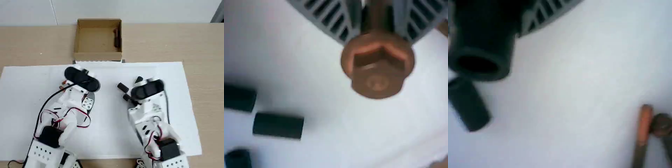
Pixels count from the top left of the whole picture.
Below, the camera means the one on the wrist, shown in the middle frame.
Let me know the depth of the spot at pixel (447, 79). Round it.

Estimated at 0.24 m.

What's the range from the camera to the spot at pixel (358, 107)? Round it.

0.25 m.

From the camera's point of view, is the spot at pixel (253, 142) more than 0.15 m away? (yes/no)

yes

I want to know how far the spot at pixel (258, 145) is from the camera. Round it.

Roughly 0.25 m from the viewpoint.

Give me the range from the camera to the spot at pixel (447, 132). Round it.

Depth: 0.22 m.

